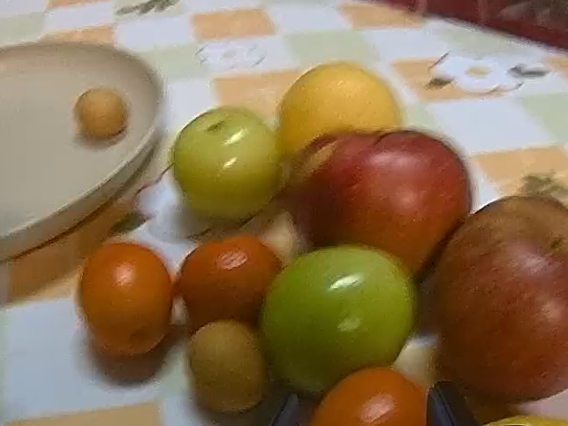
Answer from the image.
Operator: Picture this frame reflected across its vertical center line. On which side of the green apple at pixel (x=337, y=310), right or left, does the small orange at pixel (x=126, y=286) land?
Robot: right
Operator: If a robot wrongly reported which side of the small orange at pixel (x=126, y=286) the green apple is on, what did it report, left or right?
Robot: left
Operator: If the plate at pixel (x=18, y=175) were shoved to the left across the picture, would it head toward the edge or the middle?
Robot: the edge
Operator: Measuring distance in pixels from the image's bottom edge, which of the small orange at pixel (x=126, y=286) or the lemon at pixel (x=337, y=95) is farther?
Robot: the lemon
